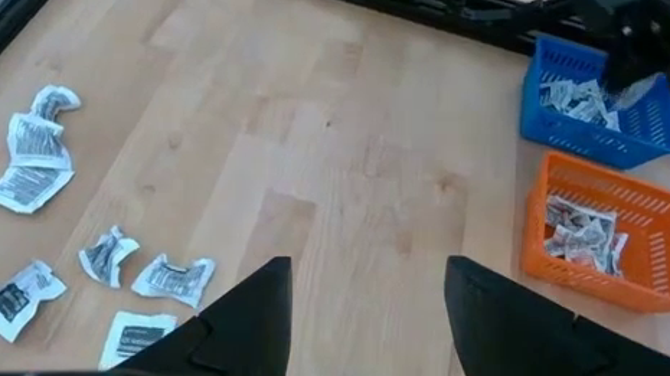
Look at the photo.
Q: how far are the fingertips from the small white packet @ (7, 306) in centimetres?
=> About 34.6 centimetres.
